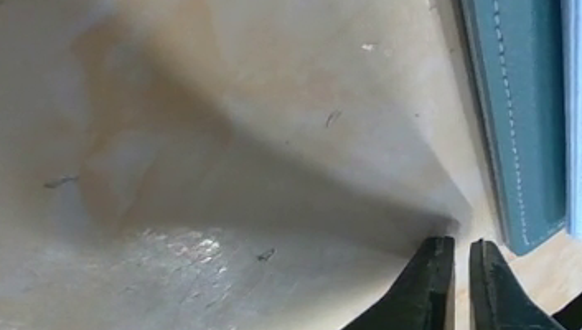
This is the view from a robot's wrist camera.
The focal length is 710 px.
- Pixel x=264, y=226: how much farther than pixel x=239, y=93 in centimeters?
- 2.2 centimetres
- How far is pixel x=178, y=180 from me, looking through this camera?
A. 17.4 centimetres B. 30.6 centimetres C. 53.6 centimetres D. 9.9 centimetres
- D
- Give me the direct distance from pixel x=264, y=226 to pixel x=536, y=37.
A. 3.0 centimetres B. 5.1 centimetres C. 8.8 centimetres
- B
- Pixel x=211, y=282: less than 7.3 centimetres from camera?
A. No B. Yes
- A
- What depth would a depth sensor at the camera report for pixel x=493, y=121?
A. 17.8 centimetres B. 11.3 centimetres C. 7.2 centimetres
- B
